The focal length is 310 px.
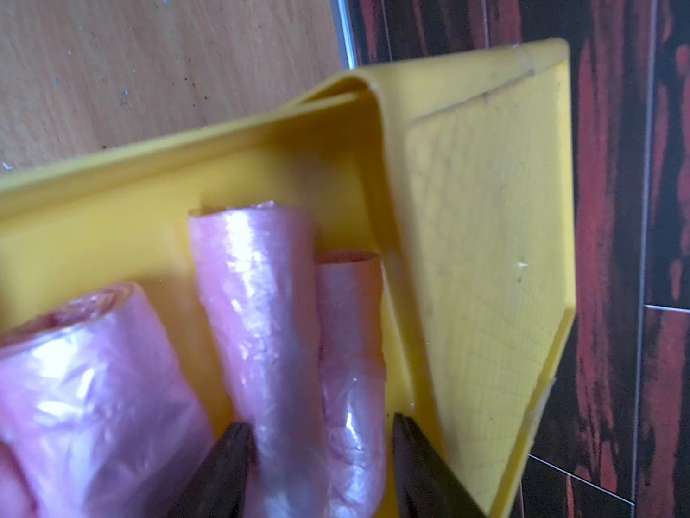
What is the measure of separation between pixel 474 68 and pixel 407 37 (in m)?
0.320

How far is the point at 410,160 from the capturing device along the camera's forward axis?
0.082 meters

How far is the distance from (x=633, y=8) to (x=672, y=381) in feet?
0.973

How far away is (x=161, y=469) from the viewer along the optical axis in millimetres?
75

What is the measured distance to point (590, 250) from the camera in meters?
0.322

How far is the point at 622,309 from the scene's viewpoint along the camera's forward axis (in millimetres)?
321

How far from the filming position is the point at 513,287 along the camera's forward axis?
15.1 centimetres

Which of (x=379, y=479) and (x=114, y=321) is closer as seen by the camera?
(x=114, y=321)

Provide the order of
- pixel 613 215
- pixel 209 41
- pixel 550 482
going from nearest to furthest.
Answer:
pixel 209 41, pixel 613 215, pixel 550 482

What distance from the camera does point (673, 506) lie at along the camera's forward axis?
351 millimetres

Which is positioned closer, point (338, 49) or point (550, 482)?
point (338, 49)

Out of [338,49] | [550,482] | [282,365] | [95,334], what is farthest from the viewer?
[550,482]

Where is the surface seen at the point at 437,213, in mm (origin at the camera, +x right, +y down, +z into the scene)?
(27, -12, 95)

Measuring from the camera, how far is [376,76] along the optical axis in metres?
0.071

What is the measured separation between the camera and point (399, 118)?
0.077 m

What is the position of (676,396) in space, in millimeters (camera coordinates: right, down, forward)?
(300, 118, 317)

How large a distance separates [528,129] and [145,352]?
0.576 feet

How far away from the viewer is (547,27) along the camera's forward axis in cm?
28.9

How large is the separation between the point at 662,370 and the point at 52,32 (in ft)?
1.793

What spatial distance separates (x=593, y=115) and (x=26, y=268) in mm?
381

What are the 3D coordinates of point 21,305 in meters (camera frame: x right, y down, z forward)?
(-0.085, 0.011, 0.073)
